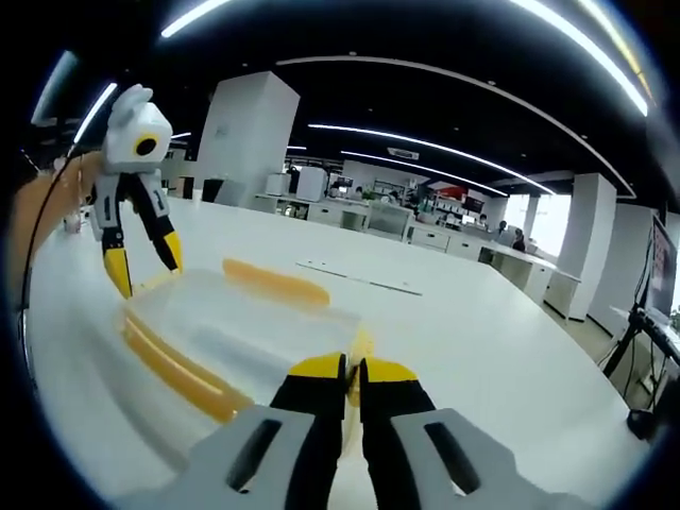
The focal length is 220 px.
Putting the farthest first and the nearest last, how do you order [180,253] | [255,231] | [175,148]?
[175,148] → [255,231] → [180,253]

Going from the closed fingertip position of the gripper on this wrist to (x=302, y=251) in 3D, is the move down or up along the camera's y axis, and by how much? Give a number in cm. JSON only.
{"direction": "up", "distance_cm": 7.7}

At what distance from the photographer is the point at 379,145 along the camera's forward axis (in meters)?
4.688

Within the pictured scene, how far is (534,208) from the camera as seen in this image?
4101 millimetres

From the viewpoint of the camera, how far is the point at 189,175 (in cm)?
273.4

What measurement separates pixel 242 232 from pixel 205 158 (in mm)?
3013

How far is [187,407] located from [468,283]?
706 mm

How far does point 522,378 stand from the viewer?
22.1 centimetres

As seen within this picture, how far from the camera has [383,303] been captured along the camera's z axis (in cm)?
40.1

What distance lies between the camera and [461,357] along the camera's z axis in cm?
27.2

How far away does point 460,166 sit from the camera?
4523 millimetres

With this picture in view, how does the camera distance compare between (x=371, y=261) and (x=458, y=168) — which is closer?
(x=371, y=261)

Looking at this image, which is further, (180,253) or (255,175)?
(255,175)

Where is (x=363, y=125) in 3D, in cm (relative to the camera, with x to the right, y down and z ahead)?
(24.4, -287.5, 422.1)

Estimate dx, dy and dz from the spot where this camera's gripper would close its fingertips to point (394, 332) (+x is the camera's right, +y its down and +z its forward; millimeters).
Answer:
(51, 53, 189)

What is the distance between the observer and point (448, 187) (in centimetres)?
473.6

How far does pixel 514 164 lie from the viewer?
11.793 ft

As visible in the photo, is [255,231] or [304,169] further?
[304,169]

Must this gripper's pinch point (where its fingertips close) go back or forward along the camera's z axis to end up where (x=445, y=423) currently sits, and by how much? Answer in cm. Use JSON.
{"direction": "back", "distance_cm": 7.7}

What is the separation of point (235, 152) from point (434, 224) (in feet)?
9.807

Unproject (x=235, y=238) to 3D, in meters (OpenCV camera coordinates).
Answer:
(-0.348, -0.061, 0.601)

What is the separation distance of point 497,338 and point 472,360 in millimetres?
114

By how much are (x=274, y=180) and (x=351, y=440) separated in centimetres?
286.9

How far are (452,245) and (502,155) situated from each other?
3097 millimetres

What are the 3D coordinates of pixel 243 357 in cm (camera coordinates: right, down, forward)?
(-11.3, 10.2, 19.7)

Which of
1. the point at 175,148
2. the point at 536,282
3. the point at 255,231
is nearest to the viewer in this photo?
the point at 255,231

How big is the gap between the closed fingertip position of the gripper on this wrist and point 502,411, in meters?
0.205
